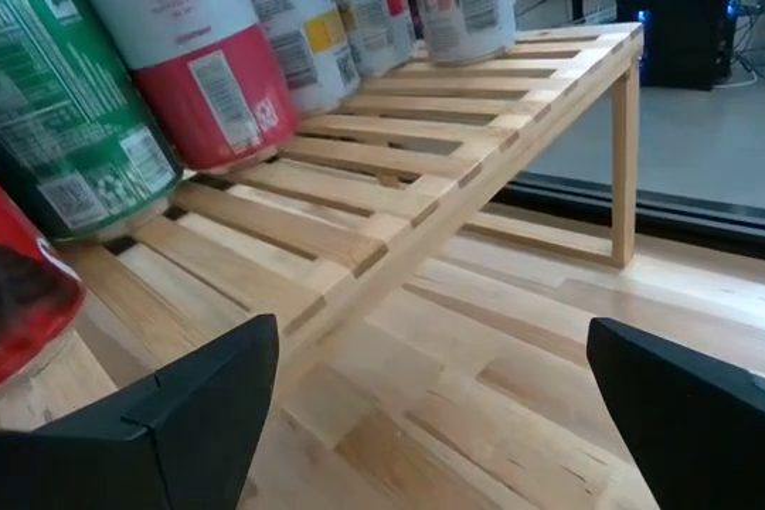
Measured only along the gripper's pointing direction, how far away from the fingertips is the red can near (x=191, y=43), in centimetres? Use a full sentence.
For the fingertips to be even with the red can near (x=191, y=43), the arm must advance 11.5 centimetres.
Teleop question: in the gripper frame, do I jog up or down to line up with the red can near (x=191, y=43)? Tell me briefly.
Go up.
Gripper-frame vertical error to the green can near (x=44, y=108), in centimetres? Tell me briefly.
It's 4.7 centimetres up in the gripper's frame.
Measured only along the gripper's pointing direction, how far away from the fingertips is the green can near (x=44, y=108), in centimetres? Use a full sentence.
For the fingertips to be even with the green can near (x=44, y=108), the arm must advance 8.1 centimetres.
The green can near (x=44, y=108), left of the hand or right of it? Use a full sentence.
The side of the gripper that the green can near (x=44, y=108) is on is the left.
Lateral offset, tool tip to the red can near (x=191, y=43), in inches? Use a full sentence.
In the left-right direction, the red can near (x=191, y=43) is displaced from the claw by 3.9 inches to the left.
